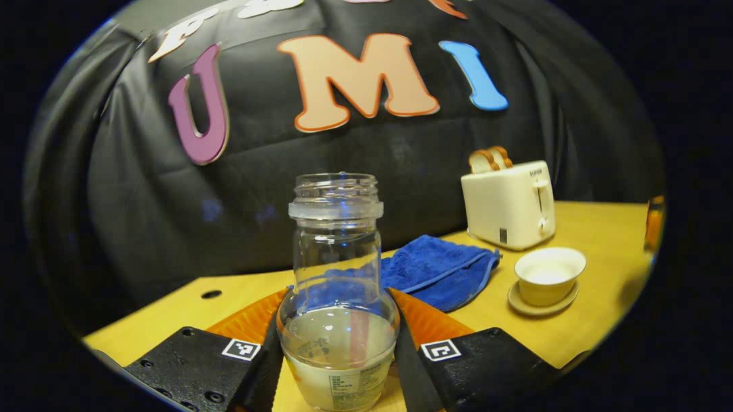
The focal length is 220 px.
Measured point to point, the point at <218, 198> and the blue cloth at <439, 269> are 54.4 centimeters apart.
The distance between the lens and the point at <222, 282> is 47.2 centimeters.
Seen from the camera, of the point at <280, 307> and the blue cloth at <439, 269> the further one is the blue cloth at <439, 269>.
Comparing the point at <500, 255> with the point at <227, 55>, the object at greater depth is the point at <227, 55>.
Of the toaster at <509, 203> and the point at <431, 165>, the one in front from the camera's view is the toaster at <509, 203>.
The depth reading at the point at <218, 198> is 47.7 centimeters.
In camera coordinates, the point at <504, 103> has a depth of 50.6 centimeters.
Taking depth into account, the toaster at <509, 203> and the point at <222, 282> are 71.1 centimeters apart.
